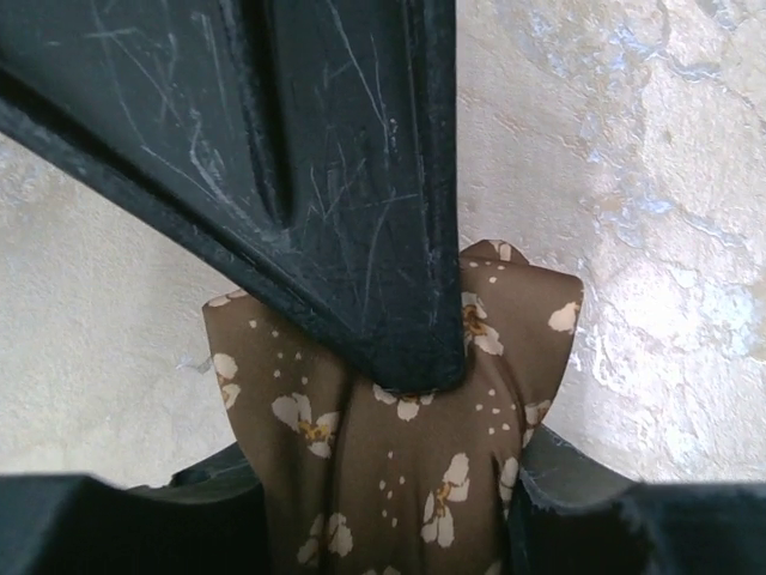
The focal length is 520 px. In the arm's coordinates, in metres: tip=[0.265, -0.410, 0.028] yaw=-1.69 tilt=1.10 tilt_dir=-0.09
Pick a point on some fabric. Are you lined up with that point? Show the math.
Fabric: pixel (385, 470)
Where the gripper would land if lowered vertically: (418, 374)
Error right in the image ~ 0.002 m
Error up in the image ~ -0.021 m
Image right, in the arm's axes = (cos(yaw), sin(yaw)) = (cos(-1.69), sin(-1.69)) = (-0.119, -0.993)
Image up, in the arm's axes = (-sin(yaw), cos(yaw)) = (0.993, -0.119)
Move = error right * image right + error up * image up = 0.002 * (-0.119, -0.993) + (-0.021) * (0.993, -0.119) = (-0.021, 0.001) m
Target = tip + move = (0.265, -0.410) + (-0.021, 0.001) = (0.244, -0.409) m
Distance to move = sqrt((-0.021)**2 + 0.001**2) = 0.021 m
Lined up (within 0.02 m)? 0.021 >= 0.02, so no
